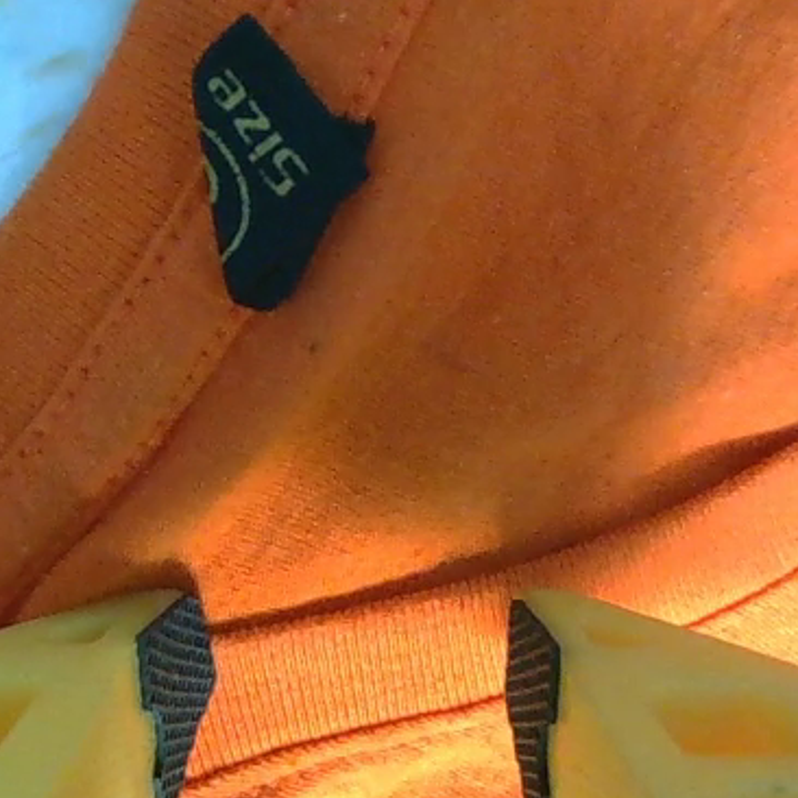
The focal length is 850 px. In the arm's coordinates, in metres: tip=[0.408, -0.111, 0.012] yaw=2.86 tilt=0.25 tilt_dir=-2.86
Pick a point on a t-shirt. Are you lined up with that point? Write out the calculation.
T-shirt: pixel (613, 236)
Going straight down, the gripper lands at: (342, 629)
Offset right in the image ~ 0.029 m
Offset up in the image ~ 0.043 m
Image right, in the arm's axes = (cos(yaw), sin(yaw)) = (cos(2.86), sin(2.86)) = (-0.961, 0.278)
Image up, in the arm's axes = (-sin(yaw), cos(yaw)) = (-0.278, -0.961)
Move = offset right * image right + offset up * image up = 0.029 * (-0.961, 0.278) + 0.043 * (-0.278, -0.961) = (-0.040, -0.033) m
Target = tip + move = (0.408, -0.111) + (-0.040, -0.033) = (0.368, -0.144) m
Distance to move = sqrt((-0.040)**2 + (-0.033)**2) = 0.052 m
Lined up (within 0.02 m)? 0.052 >= 0.02, so no
